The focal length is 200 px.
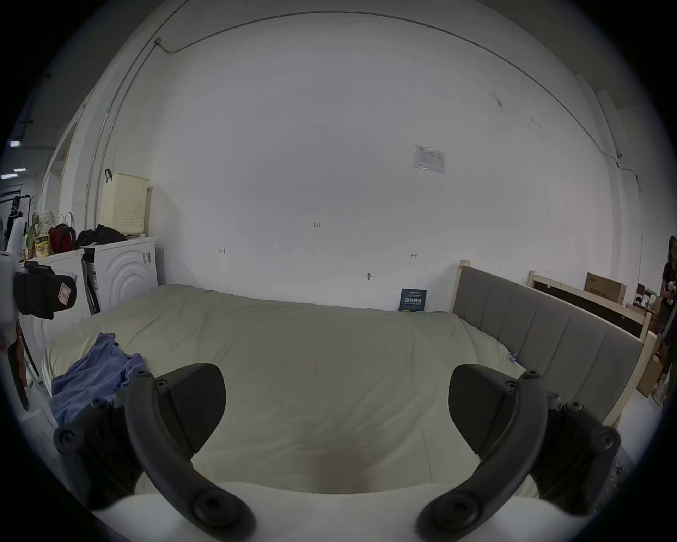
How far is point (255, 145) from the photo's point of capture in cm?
107.7

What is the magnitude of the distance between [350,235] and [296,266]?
37.6 cm

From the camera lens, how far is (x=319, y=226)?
1.171 m

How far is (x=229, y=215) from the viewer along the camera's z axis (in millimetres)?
1161

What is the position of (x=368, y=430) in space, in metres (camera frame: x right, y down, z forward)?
(0.068, 0.367, 0.365)

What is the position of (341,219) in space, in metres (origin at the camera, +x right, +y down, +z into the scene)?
(0.016, -0.309, 1.163)

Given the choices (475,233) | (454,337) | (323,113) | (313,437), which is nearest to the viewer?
(313,437)

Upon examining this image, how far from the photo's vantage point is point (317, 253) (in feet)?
3.931

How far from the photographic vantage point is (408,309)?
1255mm

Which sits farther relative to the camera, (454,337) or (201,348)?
(454,337)

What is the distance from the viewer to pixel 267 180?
1123 millimetres

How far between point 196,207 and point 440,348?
1.683 m

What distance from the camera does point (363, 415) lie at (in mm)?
411

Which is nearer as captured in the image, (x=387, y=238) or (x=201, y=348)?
(x=201, y=348)

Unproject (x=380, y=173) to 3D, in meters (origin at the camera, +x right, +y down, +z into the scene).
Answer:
(0.255, -0.596, 1.110)

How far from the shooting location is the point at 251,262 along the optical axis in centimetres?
121.2

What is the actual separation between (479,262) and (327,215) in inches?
42.79

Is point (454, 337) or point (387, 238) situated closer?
point (454, 337)

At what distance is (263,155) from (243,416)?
1338mm

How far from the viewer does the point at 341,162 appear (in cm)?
110.2

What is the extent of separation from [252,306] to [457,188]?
145.5 centimetres

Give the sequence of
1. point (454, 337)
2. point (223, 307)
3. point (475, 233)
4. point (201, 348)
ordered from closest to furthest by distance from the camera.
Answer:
1. point (201, 348)
2. point (454, 337)
3. point (223, 307)
4. point (475, 233)

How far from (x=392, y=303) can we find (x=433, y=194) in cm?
75.0
